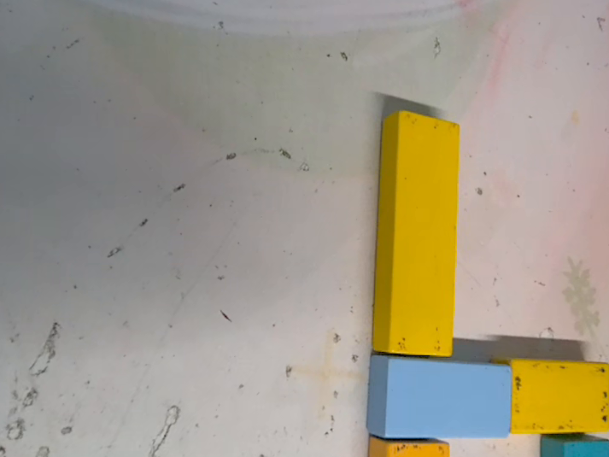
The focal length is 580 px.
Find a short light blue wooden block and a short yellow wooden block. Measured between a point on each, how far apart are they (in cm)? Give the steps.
Short light blue wooden block: pixel (432, 397), depth: about 22.4 cm
Short yellow wooden block: pixel (415, 273), depth: about 22.5 cm
Offset across the image: about 4.5 cm
Depth offset = 22.5 - 22.4 = 0.1 cm
Straight-line distance = sqrt(offset across the image^2 + depth offset^2) = sqrt(4.5^2 + 0.1^2) = 4.5 cm
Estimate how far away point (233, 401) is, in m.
0.21
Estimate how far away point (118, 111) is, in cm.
19.6
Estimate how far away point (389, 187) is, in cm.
22.8
